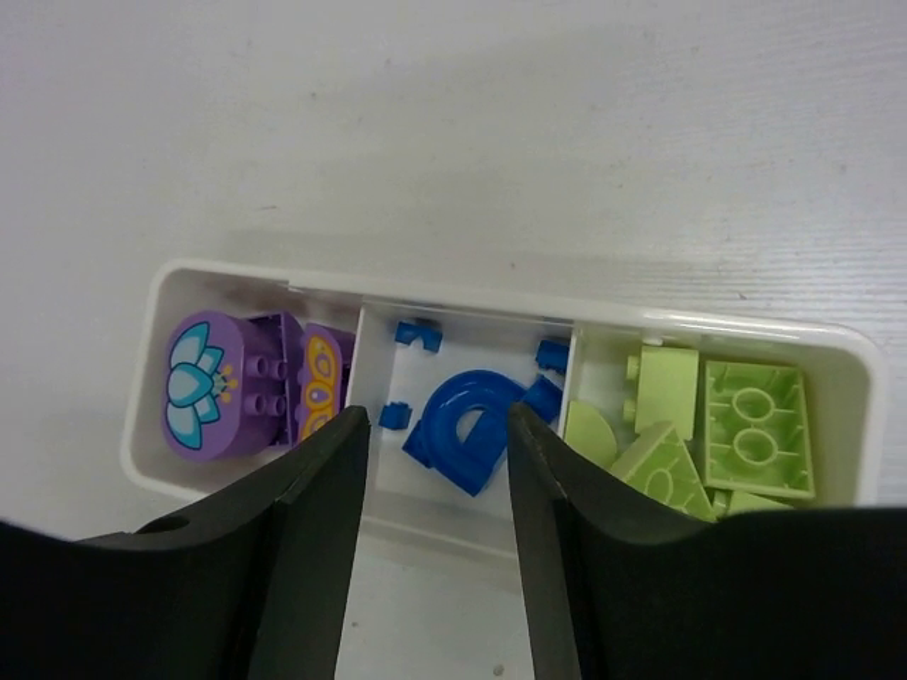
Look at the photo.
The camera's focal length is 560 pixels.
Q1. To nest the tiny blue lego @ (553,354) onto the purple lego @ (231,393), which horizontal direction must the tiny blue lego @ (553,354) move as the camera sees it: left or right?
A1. left

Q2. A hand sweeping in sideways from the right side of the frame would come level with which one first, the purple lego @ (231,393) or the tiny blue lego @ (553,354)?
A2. the tiny blue lego

